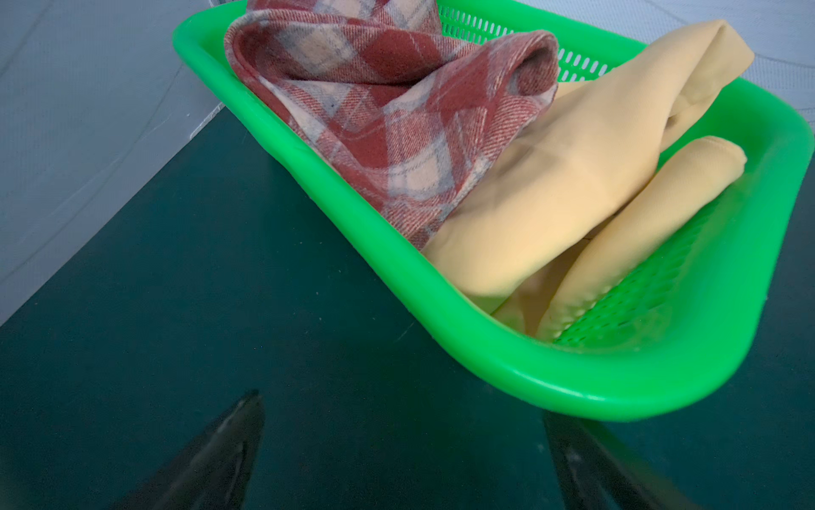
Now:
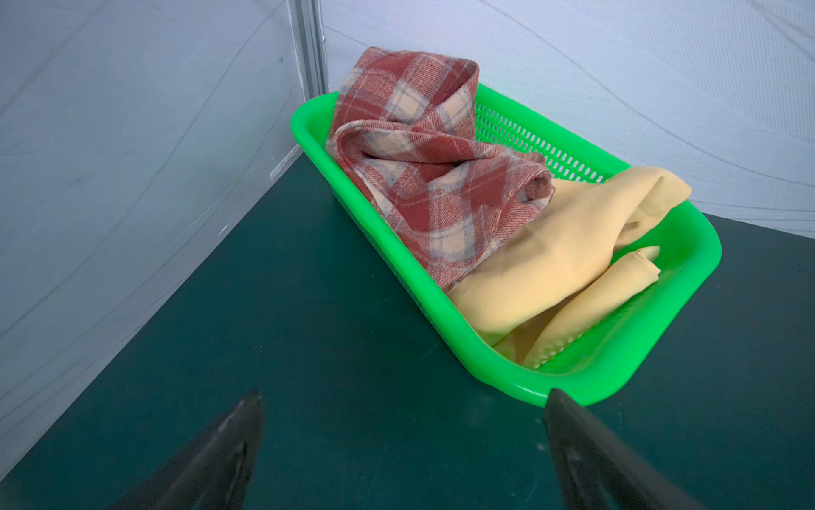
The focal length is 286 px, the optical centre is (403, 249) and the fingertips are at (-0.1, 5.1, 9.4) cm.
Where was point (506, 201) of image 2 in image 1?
[492, 93]
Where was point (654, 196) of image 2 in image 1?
[705, 66]
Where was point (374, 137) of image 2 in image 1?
[294, 40]
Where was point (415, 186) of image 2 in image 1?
[367, 116]
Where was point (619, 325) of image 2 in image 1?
[696, 253]
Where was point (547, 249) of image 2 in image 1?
[559, 161]
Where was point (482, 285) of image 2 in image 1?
[468, 229]
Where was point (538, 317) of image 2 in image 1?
[553, 264]
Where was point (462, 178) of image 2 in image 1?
[427, 90]
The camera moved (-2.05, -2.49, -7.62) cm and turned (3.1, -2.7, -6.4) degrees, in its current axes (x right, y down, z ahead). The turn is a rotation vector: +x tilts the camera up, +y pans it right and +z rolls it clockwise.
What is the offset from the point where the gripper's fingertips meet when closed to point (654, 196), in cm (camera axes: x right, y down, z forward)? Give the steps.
In image 1: (705, 66)
Lens distortion: small
Corrected for the turn = (705, 66) rotated by (-3.1, 2.7, 6.4) degrees = (744, 114)
Parallax in x = 744 - 654 = 90 px
Pixels from centre = 744 - 403 = 341 px
Depth = (focal length · move right - pixels from centre · move ahead) / parallax = (286 · (-2.05) - 341 · (-7.62)) / 90 = (-586.3 - (-2598.42)) / 90 = 2012.12 / 90 = 22.4 cm
Right of the camera ≈ 19.7 cm
Down from the camera ≈ -3.8 cm
From the fingertips = (right, down, depth) - fingertips = (19.7, -3.8, 22.4) - (-0.1, 5.1, 9.4) = (19.8, -8.9, 13.0) cm
Would the fingertips close on that exact spot? no
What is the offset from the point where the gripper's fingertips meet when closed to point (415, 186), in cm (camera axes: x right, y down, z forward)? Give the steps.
In image 1: (367, 116)
Lens distortion: small
Corrected for the turn = (367, 116) rotated by (-3.1, 2.7, 6.4) degrees = (395, 132)
Parallax in y = 132 - 186 = -54 px
Pixels from centre = 132 - 249 = -117 px
Depth = (focal length · move down - pixels from centre · move ahead) / parallax = (286 · (-2.49) - (-117) · (-7.62)) / (-54) = (-712.14 - 891.54) / (-54) = -1603.68 / (-54) = 29.7 cm
Right of the camera ≈ 1.2 cm
Down from the camera ≈ -6.1 cm
From the fingertips = (right, down, depth) - fingertips = (1.2, -6.1, 29.7) - (-0.1, 5.1, 9.4) = (1.3, -11.2, 20.3) cm
Would the fingertips close on that exact spot? no
